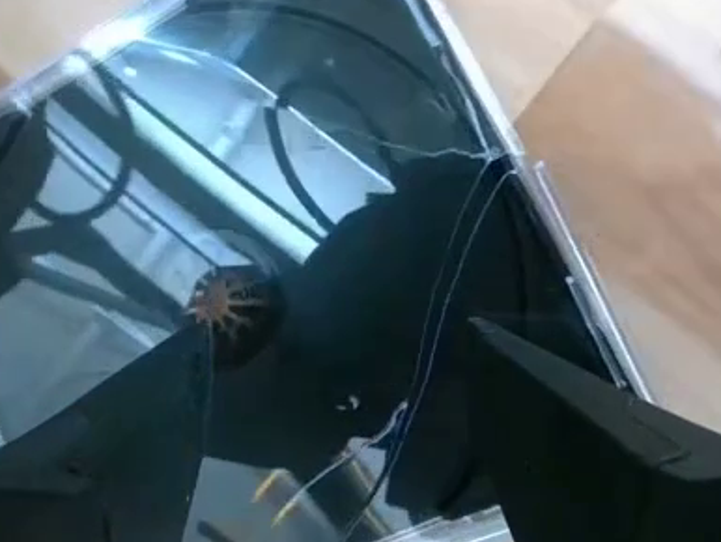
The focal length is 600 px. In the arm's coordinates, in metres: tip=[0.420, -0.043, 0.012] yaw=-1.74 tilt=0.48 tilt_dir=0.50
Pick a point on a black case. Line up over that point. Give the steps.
Black case: at (197, 242)
Going straight down, the gripper lands at: (356, 332)
Offset right in the picture ≈ -0.036 m
Offset up in the picture ≈ 0.019 m
Picture right, in the arm's axes = (cos(yaw), sin(yaw)) = (cos(-1.74), sin(-1.74)) = (-0.168, -0.986)
Picture up, in the arm's axes = (-sin(yaw), cos(yaw)) = (0.986, -0.168)
Move = offset right * picture right + offset up * picture up = -0.036 * (-0.168, -0.986) + 0.019 * (0.986, -0.168) = (0.025, 0.032) m
New position = tip + move = (0.420, -0.043) + (0.025, 0.032) = (0.445, -0.011) m
Distance to move = sqrt(0.025^2 + 0.032^2) = 0.041 m
Lined up already (within 0.02 m)? 0.041 >= 0.02, so no
